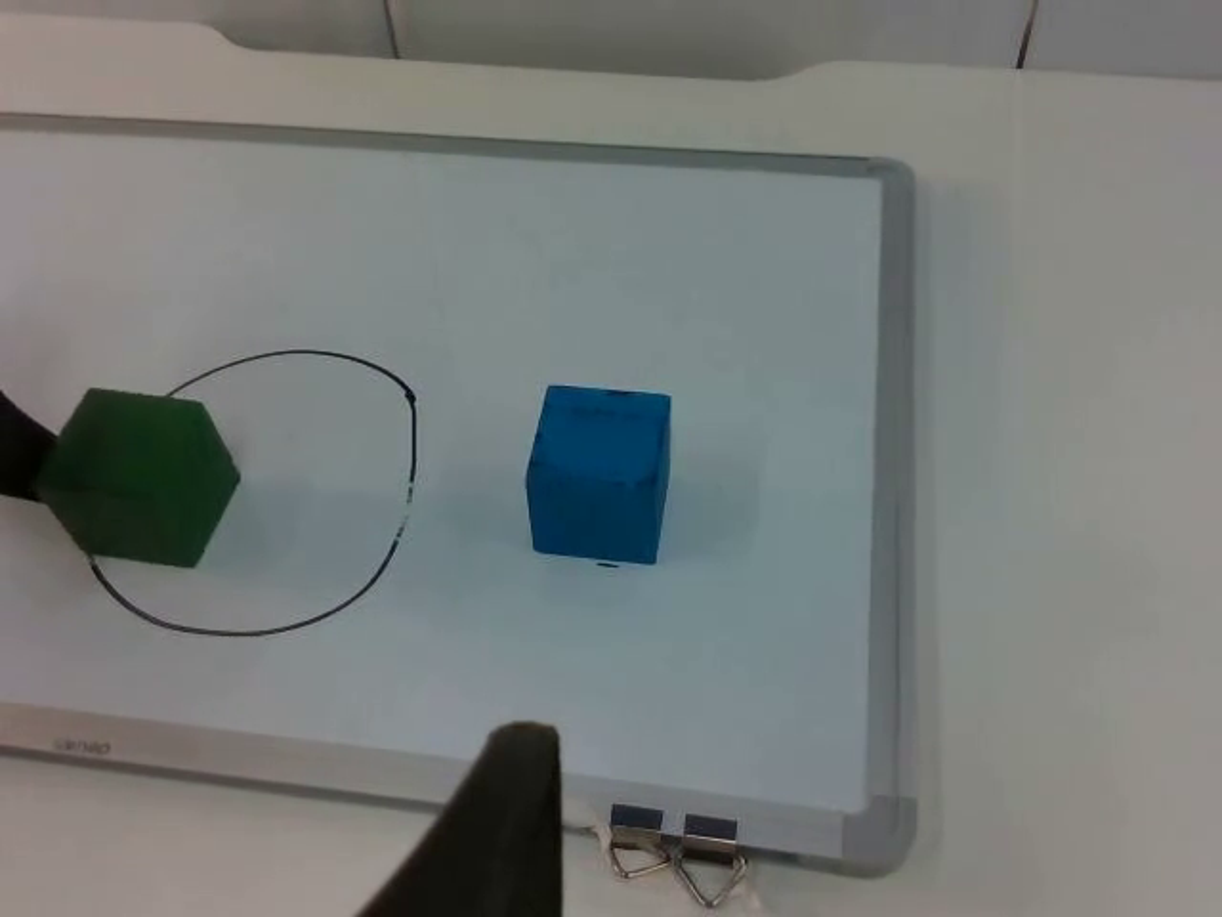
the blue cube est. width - 5.3 cm
